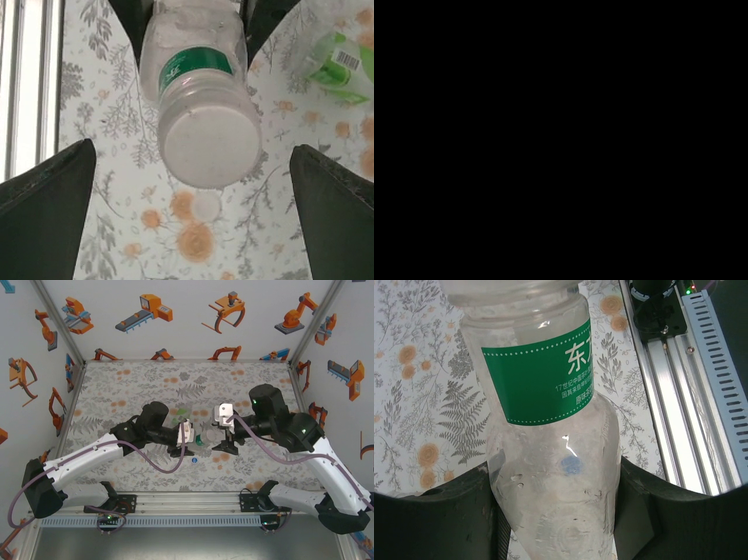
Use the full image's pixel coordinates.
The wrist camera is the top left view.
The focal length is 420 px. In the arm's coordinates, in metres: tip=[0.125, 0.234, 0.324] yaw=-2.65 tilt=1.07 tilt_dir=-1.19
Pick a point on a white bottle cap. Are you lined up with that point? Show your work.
White bottle cap: at (204, 206)
Spot straight below the gripper: (188, 153)
Offset right in the image ≈ 0.072 m
Offset up in the image ≈ -0.040 m
Image right, in the arm's axes = (cos(yaw), sin(yaw)) = (cos(-2.65), sin(-2.65)) = (-0.882, -0.472)
Image up, in the arm's axes = (-sin(yaw), cos(yaw)) = (0.472, -0.882)
Move = offset right × image right + offset up × image up = 0.072 × (-0.882, -0.472) + (-0.040) × (0.472, -0.882) = (-0.082, 0.001) m
Goal = tip + move = (0.125, 0.234) + (-0.082, 0.001) = (0.043, 0.235) m
Distance to move = √((-0.082)² + 0.001²) = 0.082 m
Lined up (within 0.02 m)? 0.082 ≥ 0.02, so no
